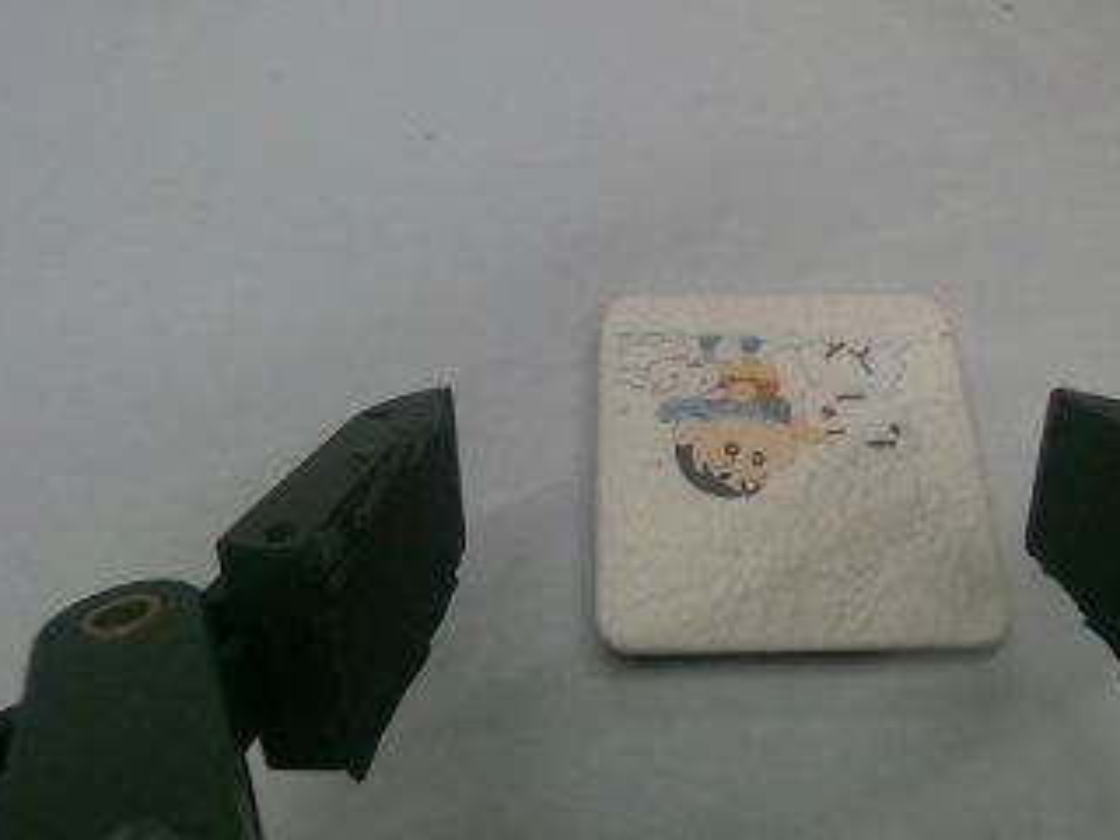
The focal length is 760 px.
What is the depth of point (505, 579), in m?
0.113
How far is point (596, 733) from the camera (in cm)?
10.4
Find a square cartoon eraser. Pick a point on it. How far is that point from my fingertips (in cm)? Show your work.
Where the fingertips would meet: pixel (736, 433), depth: about 11.2 cm
Square cartoon eraser: pixel (796, 519), depth: about 11.1 cm
Forward = object depth - fingertip depth = 11.1 - 11.2 = -0.1 cm
Right of the fingertips: about 0.9 cm
Down from the fingertips: about 1.3 cm
Distance = sqrt(forward^2 + right^2 + down^2) = sqrt((-0.1)^2 + 0.9^2 + 1.3^2) = 1.6 cm
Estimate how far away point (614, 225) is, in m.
0.141
